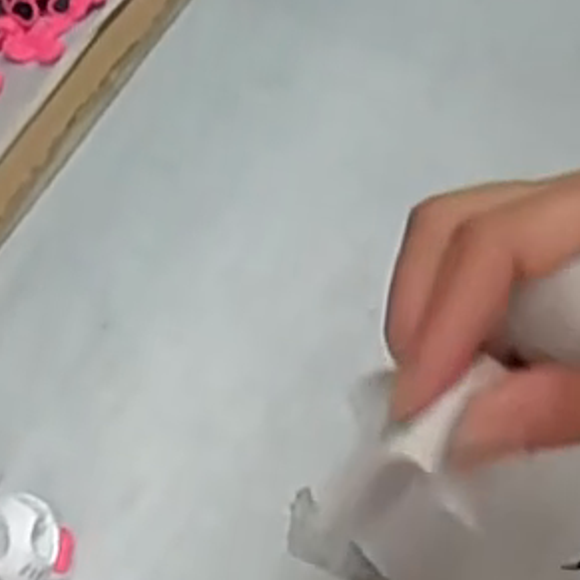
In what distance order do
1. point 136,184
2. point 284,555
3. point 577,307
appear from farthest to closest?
point 136,184 → point 284,555 → point 577,307

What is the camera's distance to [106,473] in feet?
1.077

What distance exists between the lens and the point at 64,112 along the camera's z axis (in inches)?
15.34

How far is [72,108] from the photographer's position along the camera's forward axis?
0.392 m

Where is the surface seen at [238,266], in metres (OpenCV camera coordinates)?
(-0.017, -0.008, 0.375)

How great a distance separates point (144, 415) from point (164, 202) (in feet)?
0.279

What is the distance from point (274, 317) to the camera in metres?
0.361

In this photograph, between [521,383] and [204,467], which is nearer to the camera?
[521,383]

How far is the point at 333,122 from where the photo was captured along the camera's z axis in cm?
41.2

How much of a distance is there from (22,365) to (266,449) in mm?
82

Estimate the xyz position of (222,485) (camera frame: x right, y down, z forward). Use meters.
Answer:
(-0.020, 0.056, 0.327)

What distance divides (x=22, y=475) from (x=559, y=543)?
0.503ft

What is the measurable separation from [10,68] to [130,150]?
53 millimetres

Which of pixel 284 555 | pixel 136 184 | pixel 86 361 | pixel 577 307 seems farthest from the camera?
pixel 136 184

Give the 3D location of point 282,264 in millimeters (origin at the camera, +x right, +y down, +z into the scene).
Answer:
(-3, -9, 375)

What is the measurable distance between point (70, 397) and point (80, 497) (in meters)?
0.034

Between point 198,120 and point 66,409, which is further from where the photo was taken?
point 198,120

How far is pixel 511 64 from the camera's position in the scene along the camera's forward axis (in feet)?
1.385

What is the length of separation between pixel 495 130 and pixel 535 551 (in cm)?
15.4

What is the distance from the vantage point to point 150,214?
1.268 feet

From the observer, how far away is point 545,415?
231 mm

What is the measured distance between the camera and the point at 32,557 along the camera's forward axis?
29.6 centimetres
